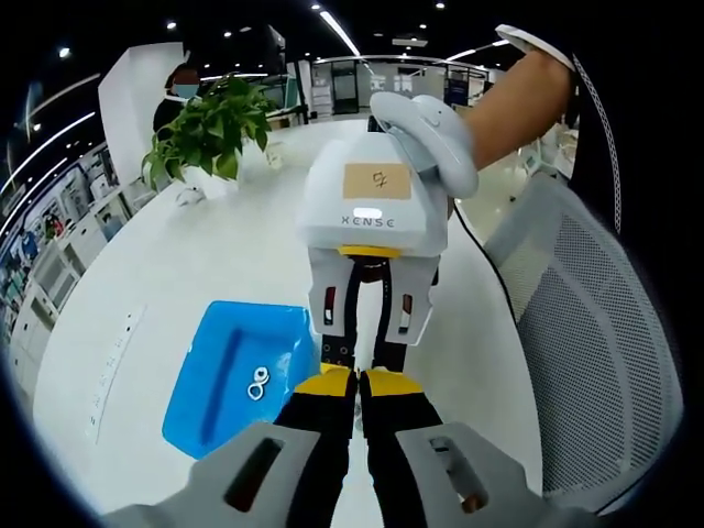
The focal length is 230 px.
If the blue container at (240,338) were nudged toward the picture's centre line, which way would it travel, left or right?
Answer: right
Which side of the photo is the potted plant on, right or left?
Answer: left
